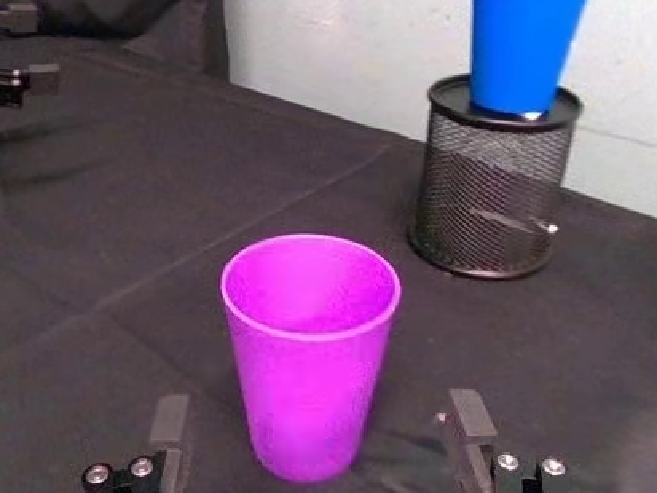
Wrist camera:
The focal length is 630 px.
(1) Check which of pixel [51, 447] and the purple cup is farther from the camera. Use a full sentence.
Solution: As for pixel [51, 447] and the purple cup, the farther away is pixel [51, 447].
